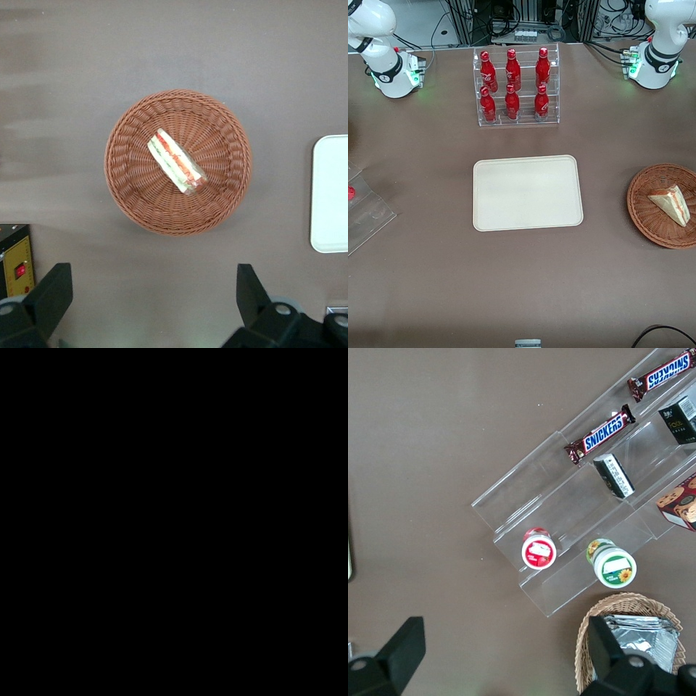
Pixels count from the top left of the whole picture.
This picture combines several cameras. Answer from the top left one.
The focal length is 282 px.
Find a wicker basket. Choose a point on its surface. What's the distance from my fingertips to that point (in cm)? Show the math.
Where the fingertips would meet: pixel (156, 267), depth ≈ 16.3 cm
Wicker basket: pixel (124, 191), depth ≈ 59.1 cm
Forward = object depth - fingertip depth = 59.1 - 16.3 = 42.8 cm
Right of the fingertips ≈ -9.9 cm
Down from the fingertips ≈ -2.3 cm
Total distance = √(forward² + right² + down²) = √(42.8² + (-9.9)² + (-2.3)²) = 44.0 cm
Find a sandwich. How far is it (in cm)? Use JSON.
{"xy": [177, 161], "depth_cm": 51.2}
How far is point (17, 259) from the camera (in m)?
0.584
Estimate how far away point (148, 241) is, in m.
0.648
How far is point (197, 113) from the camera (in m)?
0.579
